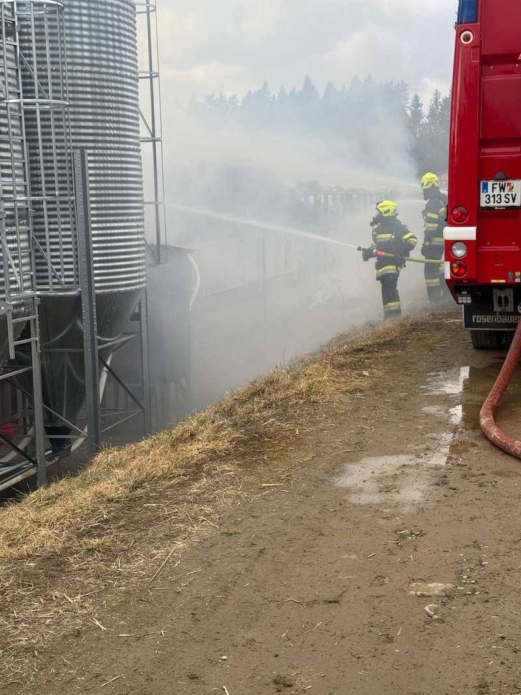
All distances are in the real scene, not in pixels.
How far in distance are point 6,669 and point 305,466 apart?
219 cm

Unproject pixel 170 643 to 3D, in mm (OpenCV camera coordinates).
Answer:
(-316, 1040, 2646)

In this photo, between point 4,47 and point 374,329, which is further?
point 374,329

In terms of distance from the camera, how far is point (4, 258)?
6.98m

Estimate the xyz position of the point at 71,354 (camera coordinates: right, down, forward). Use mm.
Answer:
(-2224, 77, 8898)

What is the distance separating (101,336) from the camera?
9.20 meters

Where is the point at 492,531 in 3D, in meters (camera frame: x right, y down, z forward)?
(1.03, 0.82, 3.35)

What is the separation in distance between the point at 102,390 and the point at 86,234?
7.96 feet

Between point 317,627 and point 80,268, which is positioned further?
point 80,268

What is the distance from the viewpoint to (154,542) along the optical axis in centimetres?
343

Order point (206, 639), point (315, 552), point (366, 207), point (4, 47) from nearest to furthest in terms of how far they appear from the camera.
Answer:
point (206, 639)
point (315, 552)
point (4, 47)
point (366, 207)

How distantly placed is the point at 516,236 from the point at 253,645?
428cm

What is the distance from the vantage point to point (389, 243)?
10.8 metres

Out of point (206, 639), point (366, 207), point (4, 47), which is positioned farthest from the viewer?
point (366, 207)

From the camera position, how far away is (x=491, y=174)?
5.86 meters

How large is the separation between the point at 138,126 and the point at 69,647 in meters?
7.76

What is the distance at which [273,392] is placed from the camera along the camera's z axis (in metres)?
5.96

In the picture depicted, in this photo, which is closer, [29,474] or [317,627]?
[317,627]

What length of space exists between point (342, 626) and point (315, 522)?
91 cm

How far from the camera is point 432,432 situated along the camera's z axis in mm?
4852

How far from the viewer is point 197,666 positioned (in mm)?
2516

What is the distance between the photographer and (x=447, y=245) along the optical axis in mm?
6066

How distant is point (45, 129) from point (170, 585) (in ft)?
21.1
